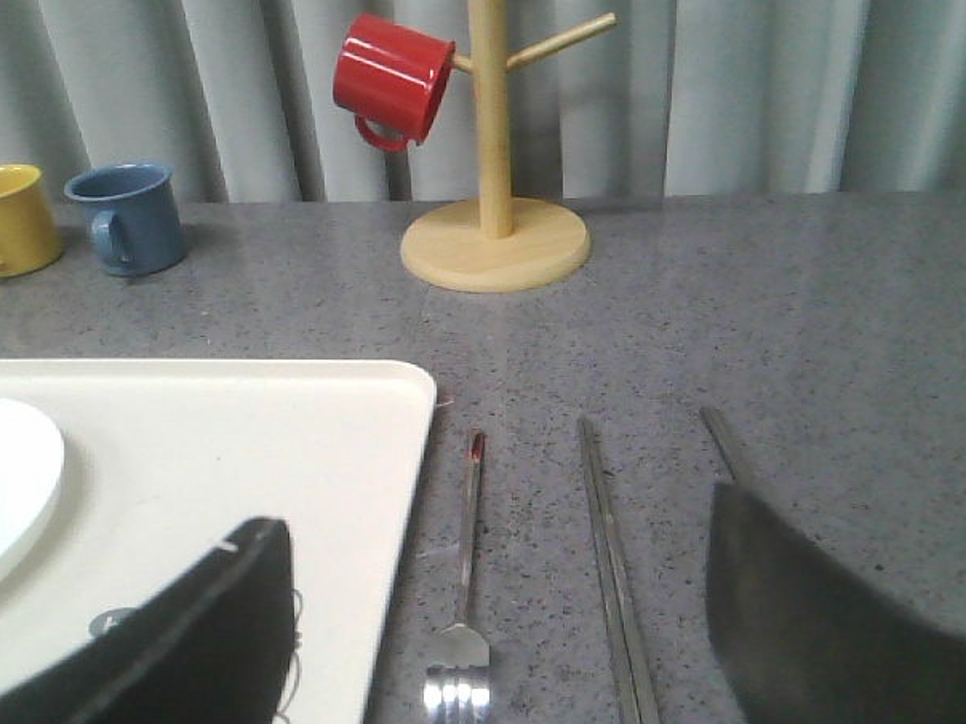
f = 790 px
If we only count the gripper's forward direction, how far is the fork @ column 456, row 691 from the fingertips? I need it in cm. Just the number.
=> 13.8
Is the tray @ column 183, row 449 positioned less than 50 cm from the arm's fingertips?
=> yes
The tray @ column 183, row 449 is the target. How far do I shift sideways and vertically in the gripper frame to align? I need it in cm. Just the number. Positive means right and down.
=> (-17.0, 12.8)
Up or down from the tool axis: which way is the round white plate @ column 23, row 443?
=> down
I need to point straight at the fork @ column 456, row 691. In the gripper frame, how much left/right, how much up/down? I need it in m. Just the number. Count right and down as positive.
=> (-0.016, 0.154)
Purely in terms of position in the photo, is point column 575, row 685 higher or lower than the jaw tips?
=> lower
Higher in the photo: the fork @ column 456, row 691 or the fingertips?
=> the fingertips
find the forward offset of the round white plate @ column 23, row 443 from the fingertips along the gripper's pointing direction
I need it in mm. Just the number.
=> 275
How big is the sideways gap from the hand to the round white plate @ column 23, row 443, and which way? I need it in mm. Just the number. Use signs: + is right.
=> -250
